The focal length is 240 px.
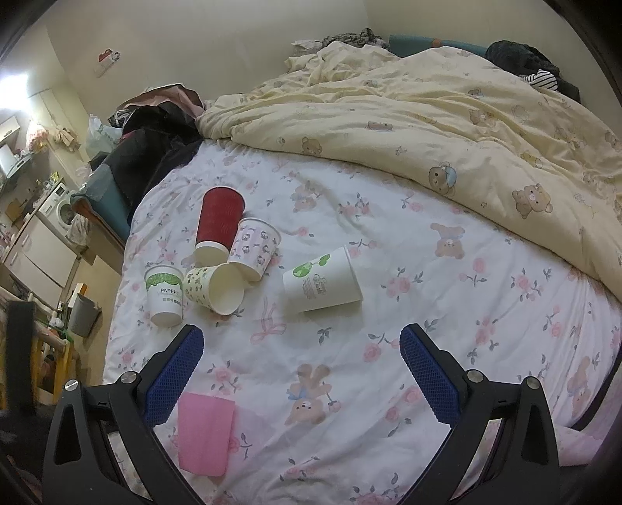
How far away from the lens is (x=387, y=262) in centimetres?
30.9

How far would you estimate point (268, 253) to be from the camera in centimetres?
34.0

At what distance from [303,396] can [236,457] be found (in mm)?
115

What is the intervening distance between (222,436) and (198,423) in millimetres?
39

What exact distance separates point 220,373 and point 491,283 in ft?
1.21

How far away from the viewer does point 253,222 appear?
1.119 feet

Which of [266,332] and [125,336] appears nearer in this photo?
[266,332]

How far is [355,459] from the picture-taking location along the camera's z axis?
6.62 inches

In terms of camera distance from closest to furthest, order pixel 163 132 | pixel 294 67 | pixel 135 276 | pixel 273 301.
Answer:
1. pixel 273 301
2. pixel 135 276
3. pixel 163 132
4. pixel 294 67

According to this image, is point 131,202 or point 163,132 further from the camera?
point 163,132

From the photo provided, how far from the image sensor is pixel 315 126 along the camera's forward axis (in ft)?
1.55

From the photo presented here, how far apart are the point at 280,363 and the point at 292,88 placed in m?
1.17

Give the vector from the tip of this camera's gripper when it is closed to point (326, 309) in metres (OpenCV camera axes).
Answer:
(0.031, 0.027, 0.168)

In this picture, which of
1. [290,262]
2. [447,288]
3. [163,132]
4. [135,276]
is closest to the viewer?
[447,288]

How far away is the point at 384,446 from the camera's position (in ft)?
0.55

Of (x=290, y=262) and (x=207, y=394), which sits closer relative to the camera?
(x=207, y=394)

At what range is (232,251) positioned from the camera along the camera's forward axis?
328 millimetres

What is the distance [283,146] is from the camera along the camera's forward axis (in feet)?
1.78

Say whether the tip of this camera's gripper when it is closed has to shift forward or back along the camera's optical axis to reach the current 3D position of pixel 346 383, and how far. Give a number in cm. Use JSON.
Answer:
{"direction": "forward", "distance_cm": 10.5}

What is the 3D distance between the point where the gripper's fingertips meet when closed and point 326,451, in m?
0.17

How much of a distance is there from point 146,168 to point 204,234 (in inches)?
25.13

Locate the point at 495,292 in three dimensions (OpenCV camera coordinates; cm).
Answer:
(23.7, 4.1, 22.0)

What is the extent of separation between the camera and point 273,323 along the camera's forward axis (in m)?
0.30

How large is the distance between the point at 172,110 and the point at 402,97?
1.05 meters

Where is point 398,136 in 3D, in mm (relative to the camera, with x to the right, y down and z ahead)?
(177, -222, 370)

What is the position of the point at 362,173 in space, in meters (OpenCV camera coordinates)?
(0.116, -0.161, 0.425)

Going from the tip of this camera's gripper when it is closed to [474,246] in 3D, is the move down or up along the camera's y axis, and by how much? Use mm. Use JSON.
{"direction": "up", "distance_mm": 53}
